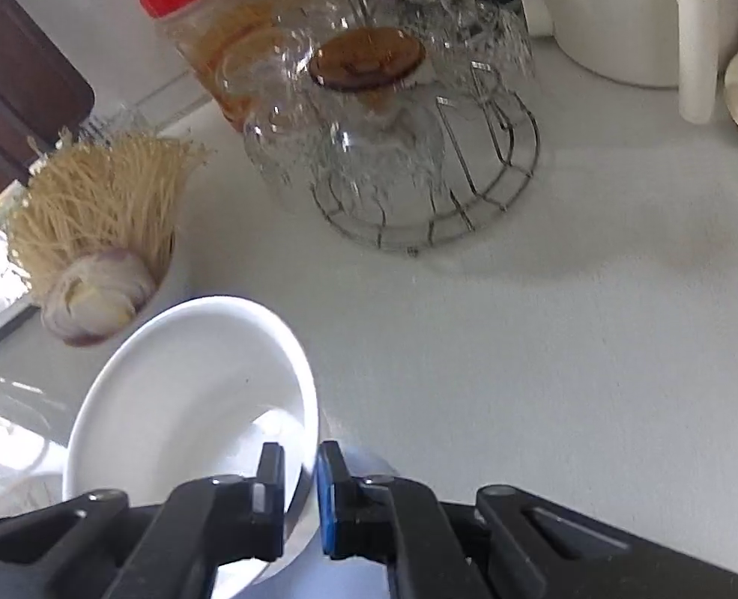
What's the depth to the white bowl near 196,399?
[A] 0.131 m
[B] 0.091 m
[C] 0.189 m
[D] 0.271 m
[C] 0.189 m
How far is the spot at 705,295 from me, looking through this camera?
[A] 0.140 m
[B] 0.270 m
[B] 0.270 m
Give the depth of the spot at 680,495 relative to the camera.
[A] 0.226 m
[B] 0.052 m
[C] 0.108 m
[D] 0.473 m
[A] 0.226 m
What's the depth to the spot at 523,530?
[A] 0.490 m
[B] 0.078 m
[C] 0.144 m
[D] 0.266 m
[B] 0.078 m
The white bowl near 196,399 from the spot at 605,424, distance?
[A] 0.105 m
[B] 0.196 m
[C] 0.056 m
[B] 0.196 m
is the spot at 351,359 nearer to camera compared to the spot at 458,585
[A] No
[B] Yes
[A] No
